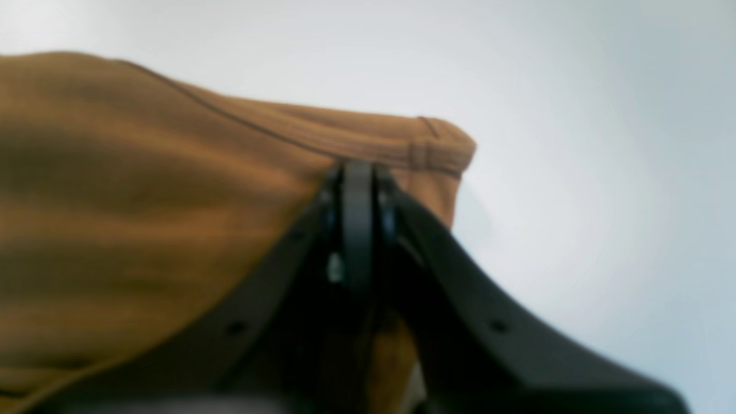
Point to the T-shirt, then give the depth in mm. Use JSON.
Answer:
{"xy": [125, 202], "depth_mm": 110}

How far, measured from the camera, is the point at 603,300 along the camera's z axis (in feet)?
0.469

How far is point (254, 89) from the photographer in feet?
0.426

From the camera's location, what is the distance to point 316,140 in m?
0.122

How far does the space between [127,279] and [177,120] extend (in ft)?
0.183

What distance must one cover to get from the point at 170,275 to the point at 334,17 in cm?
12.1

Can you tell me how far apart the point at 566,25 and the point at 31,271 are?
0.244m

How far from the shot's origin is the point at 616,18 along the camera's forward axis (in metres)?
0.175

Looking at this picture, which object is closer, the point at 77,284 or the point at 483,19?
the point at 77,284

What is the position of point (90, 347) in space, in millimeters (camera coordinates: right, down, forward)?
(-87, 44, 104)

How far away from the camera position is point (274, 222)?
0.119m

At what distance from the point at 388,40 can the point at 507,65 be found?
5.8 cm

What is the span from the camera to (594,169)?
0.157 m

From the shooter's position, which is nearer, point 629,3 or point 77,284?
point 77,284

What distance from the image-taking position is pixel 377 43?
0.149 metres

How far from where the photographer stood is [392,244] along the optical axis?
0.089 metres

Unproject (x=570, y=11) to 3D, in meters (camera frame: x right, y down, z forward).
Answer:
(0.103, -0.100, 0.172)

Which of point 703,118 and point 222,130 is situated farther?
point 703,118
